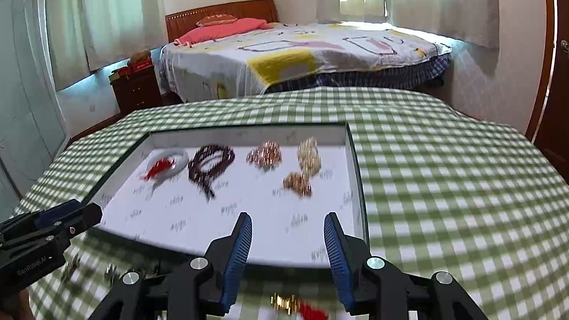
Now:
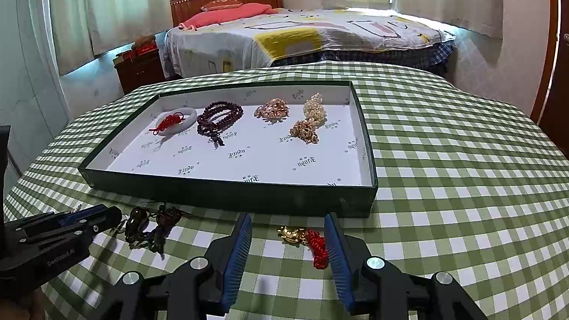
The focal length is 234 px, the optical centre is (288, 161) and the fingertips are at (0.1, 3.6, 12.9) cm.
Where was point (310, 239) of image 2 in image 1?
[302, 310]
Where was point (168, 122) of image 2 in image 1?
[159, 168]
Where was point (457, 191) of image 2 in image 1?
[445, 223]
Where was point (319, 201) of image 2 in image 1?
[310, 272]
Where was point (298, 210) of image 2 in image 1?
[290, 278]
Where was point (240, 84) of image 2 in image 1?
[230, 125]
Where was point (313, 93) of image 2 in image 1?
[307, 136]
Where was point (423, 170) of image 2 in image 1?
[413, 204]
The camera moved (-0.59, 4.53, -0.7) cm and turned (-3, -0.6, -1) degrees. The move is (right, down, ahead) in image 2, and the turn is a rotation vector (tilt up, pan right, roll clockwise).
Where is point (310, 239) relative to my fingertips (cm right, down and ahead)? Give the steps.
Match in image 1: (302, 310)
Lens distortion: too large to triangulate
Estimated depth ≈ 15.6 cm
Right of the camera ≈ 1.6 cm
Down from the camera ≈ 5.4 cm
Offset = (right, down, depth) - fingertips = (1.6, 5.4, 15.6) - (0.1, 3.6, 12.9) = (1.5, 1.8, 2.7) cm
Would the fingertips close on that exact spot? no
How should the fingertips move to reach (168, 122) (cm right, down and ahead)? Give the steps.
Match in image 1: (159, 168)
Lens distortion: too large to triangulate
Estimated depth ≈ 29.0 cm
Right of the camera ≈ -16.5 cm
Down from the camera ≈ -5.4 cm
Offset = (right, down, depth) - fingertips = (-16.5, -5.4, 29.0) - (0.1, 3.6, 12.9) = (-16.6, -9.0, 16.1) cm
Would the fingertips close on that exact spot? no
